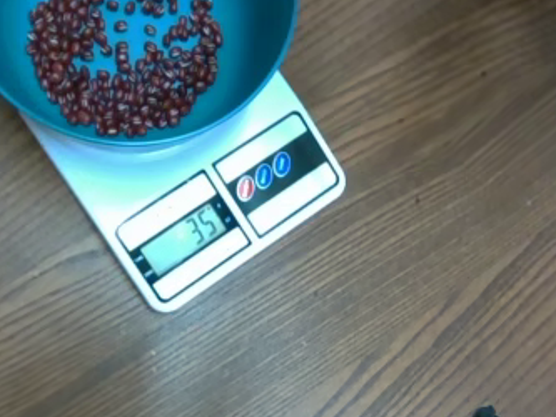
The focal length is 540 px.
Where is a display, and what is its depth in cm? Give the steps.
Position in the image: (197, 231)
Edges: (149, 263), (217, 216)
Apparent size = √((217 − 149)² + (263 − 216)²) = 83 px
True size ≈ 5.0 cm
Distance = focal length × true size ÷ apparent size = 540 × 5.0 ÷ 83 = 32.5 cm
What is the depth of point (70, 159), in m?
0.323
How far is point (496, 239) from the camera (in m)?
0.380
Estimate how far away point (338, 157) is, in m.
0.371
